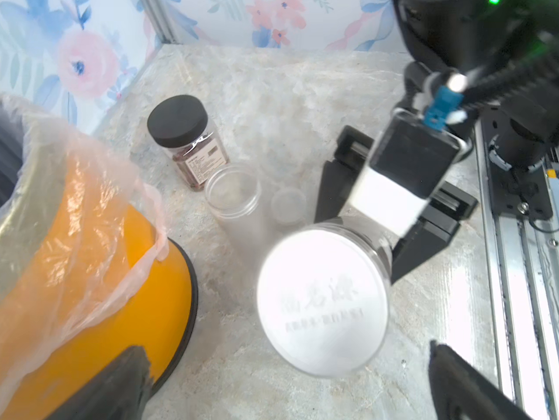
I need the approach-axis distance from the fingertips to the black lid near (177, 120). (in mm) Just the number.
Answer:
353
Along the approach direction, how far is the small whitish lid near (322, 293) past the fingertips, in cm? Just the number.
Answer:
3.7
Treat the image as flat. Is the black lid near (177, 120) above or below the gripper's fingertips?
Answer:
above
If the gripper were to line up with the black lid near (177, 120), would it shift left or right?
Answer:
left
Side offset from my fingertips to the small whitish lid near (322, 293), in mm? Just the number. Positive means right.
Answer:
15
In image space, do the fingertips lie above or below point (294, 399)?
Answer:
above
